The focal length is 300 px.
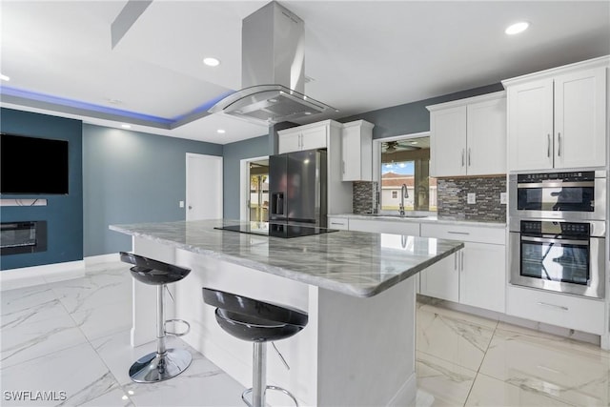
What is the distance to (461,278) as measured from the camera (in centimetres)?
294

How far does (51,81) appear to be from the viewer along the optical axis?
11.3 ft

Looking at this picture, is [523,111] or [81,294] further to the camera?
[81,294]

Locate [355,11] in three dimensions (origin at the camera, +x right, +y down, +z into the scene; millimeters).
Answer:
(334, -1279, 1996)

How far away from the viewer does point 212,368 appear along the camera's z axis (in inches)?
78.0

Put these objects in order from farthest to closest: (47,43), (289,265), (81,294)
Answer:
1. (81,294)
2. (47,43)
3. (289,265)

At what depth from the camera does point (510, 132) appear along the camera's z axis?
8.84ft

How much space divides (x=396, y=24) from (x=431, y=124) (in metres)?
1.54

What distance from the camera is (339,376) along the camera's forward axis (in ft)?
4.09

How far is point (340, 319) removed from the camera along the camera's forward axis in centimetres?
124

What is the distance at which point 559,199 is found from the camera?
2449mm

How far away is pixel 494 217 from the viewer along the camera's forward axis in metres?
3.24

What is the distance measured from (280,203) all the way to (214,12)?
2702mm

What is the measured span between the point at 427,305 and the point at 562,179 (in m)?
1.71

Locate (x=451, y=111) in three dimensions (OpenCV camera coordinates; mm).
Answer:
(1589, -1004, 3246)

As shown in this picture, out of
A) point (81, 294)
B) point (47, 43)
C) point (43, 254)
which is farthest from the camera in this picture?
point (43, 254)

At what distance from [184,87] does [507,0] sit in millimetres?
3232

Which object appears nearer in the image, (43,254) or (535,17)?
(535,17)

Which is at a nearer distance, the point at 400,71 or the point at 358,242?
the point at 358,242

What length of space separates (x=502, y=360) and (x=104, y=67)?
4.34 m

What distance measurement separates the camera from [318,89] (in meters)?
3.45

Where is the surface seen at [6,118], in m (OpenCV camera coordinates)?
(-3.90, -1.11, 3.90)

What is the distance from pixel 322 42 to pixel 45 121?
4.17 meters
